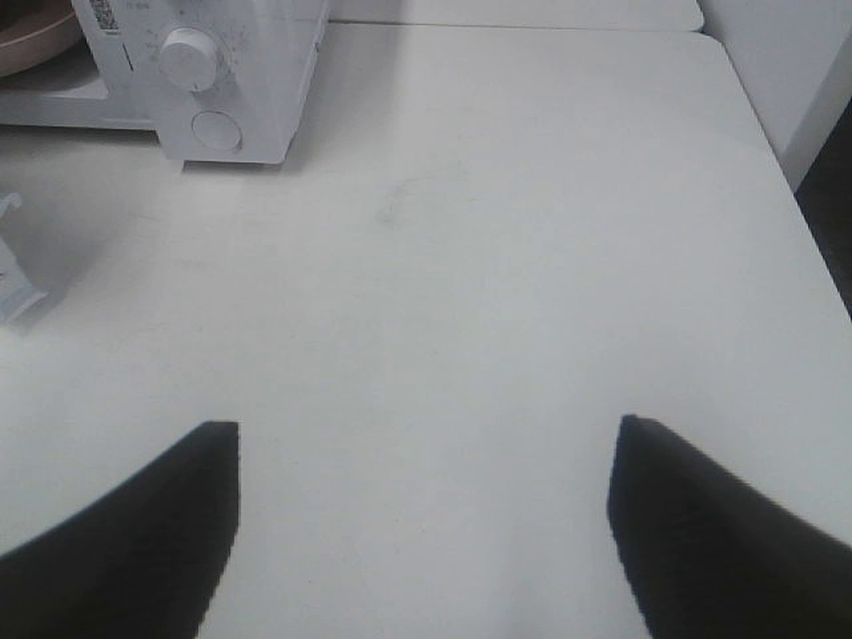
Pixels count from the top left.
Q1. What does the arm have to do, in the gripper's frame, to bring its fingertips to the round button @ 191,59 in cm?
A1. Left: 14.4 centimetres / up: 6.0 centimetres / forward: 35.9 centimetres

